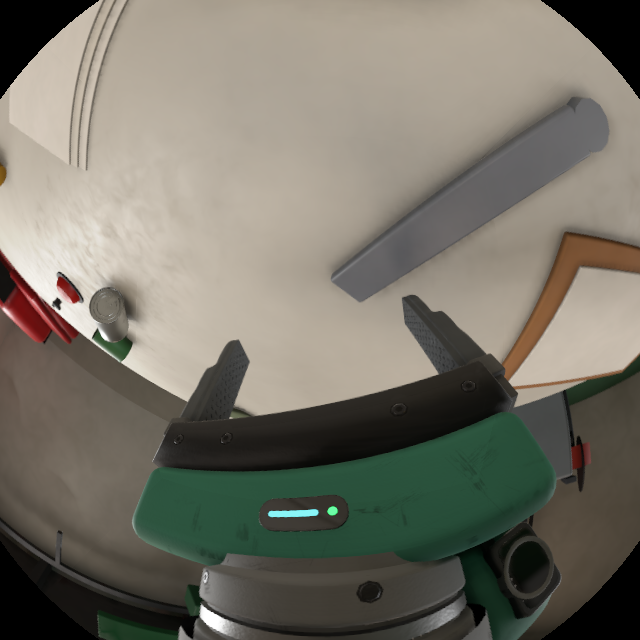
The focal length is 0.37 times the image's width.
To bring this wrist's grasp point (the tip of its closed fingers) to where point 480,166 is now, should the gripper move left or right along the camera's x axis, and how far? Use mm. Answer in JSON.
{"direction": "right", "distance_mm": 87}

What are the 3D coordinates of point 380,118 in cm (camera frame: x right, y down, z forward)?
(3.2, -10.8, 9.0)

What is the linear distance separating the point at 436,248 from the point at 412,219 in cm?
2.7

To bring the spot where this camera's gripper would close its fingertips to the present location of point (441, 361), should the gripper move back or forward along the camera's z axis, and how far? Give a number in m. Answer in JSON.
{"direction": "back", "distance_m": 0.057}

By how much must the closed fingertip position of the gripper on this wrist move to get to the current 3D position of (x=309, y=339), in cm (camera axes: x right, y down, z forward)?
(-1.3, 1.5, 12.1)

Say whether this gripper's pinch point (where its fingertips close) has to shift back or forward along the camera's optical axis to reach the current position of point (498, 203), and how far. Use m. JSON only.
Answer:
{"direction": "back", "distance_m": 0.054}

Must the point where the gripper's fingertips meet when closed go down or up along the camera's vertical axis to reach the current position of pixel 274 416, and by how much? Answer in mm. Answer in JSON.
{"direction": "down", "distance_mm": 21}

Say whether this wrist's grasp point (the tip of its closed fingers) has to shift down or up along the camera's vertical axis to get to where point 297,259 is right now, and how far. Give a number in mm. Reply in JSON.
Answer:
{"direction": "up", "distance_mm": 56}

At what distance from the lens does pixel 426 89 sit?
0.069 meters

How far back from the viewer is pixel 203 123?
101 mm

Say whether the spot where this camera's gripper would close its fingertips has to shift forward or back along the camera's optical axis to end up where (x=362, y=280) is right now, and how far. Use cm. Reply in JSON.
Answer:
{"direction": "forward", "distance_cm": 2.1}

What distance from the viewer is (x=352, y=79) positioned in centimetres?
7.4

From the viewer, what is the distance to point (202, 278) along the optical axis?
0.738 feet

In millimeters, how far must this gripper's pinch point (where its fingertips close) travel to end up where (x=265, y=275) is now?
86

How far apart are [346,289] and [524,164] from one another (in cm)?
15.8

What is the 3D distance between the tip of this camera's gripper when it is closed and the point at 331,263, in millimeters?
59

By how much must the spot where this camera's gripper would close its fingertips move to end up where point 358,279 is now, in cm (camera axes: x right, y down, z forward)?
(2.8, -3.8, 2.1)

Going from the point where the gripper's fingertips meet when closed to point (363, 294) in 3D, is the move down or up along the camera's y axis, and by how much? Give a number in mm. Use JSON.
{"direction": "up", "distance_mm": 28}

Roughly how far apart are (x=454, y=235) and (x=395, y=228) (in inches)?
1.55

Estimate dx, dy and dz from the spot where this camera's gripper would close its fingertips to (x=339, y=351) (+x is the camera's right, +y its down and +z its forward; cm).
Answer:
(2.3, 3.0, 12.8)
